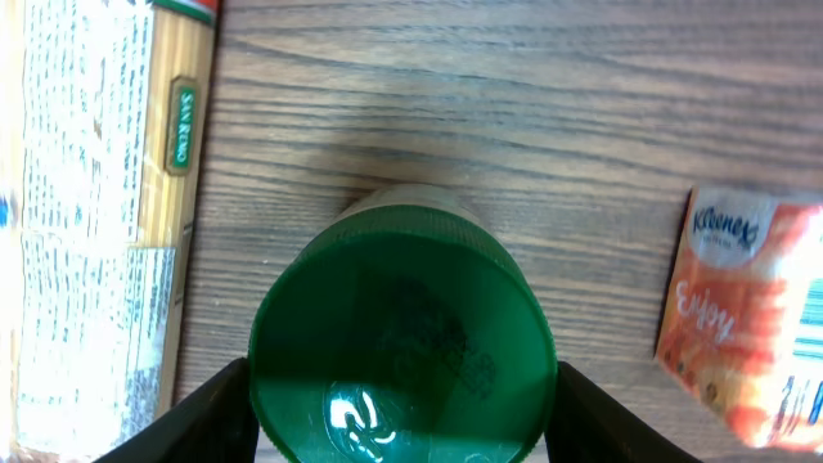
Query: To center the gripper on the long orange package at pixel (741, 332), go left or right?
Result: For the long orange package at pixel (741, 332), it's right.
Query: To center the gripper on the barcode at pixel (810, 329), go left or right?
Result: For the barcode at pixel (810, 329), it's right.
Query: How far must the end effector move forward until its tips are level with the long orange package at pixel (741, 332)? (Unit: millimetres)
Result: 32mm ahead.
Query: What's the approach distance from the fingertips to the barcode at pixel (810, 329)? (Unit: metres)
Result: Roughly 0.023m ahead of the tips.
